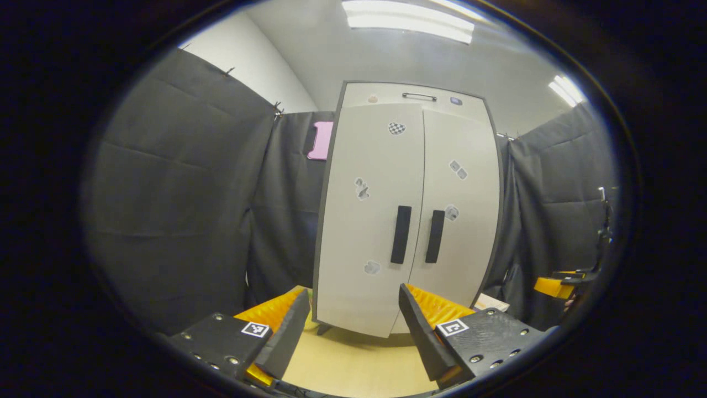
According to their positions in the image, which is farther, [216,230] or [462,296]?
[216,230]

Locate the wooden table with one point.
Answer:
(353, 367)

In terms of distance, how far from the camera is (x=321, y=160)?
1084mm

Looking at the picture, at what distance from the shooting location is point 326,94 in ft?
7.700

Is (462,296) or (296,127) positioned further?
(296,127)

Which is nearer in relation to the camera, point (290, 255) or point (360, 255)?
point (360, 255)

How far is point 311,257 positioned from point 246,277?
530 millimetres

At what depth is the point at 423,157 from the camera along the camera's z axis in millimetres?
429

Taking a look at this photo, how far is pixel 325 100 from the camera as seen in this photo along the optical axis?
2.523 meters

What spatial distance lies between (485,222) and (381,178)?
1.110ft

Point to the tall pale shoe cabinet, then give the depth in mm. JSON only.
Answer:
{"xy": [409, 182], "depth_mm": 422}

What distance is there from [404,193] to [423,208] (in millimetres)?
67

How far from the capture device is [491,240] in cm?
39.7

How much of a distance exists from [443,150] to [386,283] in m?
0.437

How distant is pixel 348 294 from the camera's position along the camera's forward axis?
42.8 cm

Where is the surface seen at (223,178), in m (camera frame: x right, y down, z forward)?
(-0.751, -0.144, 0.816)

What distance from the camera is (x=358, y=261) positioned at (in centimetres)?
42.9

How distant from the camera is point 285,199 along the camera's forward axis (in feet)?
3.459

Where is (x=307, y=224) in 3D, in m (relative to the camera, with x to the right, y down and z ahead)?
(-0.279, 0.166, 1.036)
